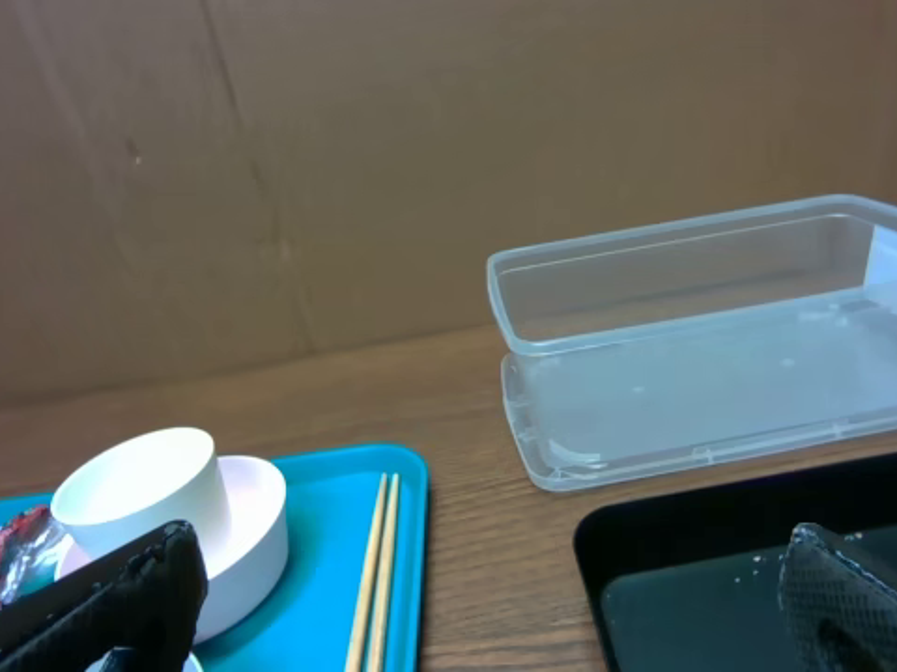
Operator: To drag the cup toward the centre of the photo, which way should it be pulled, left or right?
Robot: Right
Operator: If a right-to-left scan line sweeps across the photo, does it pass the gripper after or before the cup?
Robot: Before
